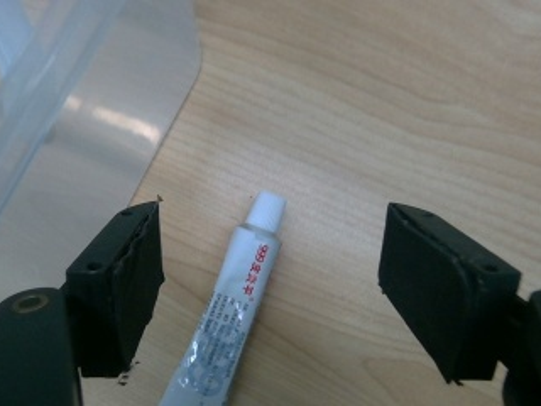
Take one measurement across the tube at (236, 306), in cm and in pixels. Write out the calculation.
True size: about 2.0 cm
Endpoints: (211, 296), (255, 315)
Size in the image = sqrt((255 - 211)^2 + (315 - 296)^2) = 48 px
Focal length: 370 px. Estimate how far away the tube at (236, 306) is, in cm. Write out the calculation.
Distance from the camera = focal length * true size / size in the image = 370 * 2.0 / 48 = 15.4 cm
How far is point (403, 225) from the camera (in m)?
0.09
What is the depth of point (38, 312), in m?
0.06
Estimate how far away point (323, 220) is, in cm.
17.4
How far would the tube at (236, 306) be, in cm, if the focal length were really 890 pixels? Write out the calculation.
Distance from the camera = focal length * true size / size in the image = 890 * 2.0 / 48 = 37.1 cm
